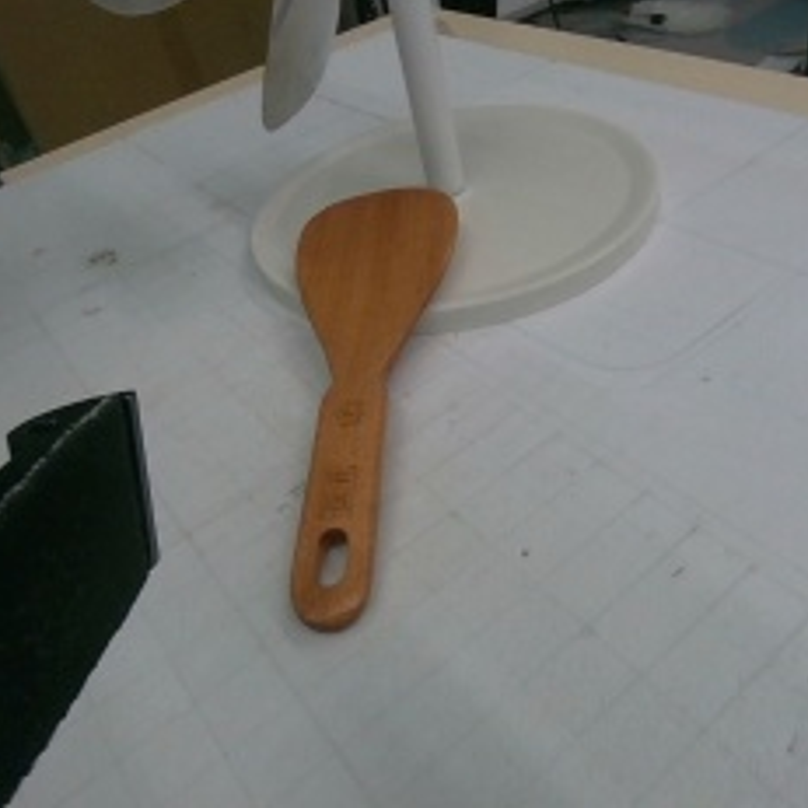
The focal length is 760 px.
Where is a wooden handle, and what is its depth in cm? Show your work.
Position in the image: (334, 536)
Endpoints: (305, 501), (374, 510)
Apparent size = sqrt((374 - 305)^2 + (510 - 501)^2) = 70 px
Real size: about 2.3 cm
Distance from the camera = focal length * real size / apparent size = 760 * 2.3 / 70 = 25.0 cm
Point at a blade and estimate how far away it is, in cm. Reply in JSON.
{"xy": [292, 47], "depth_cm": 34.3}
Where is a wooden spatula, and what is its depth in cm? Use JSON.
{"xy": [376, 246], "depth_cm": 34.0}
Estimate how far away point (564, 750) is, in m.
0.185
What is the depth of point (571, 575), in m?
0.222
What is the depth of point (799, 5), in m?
2.360
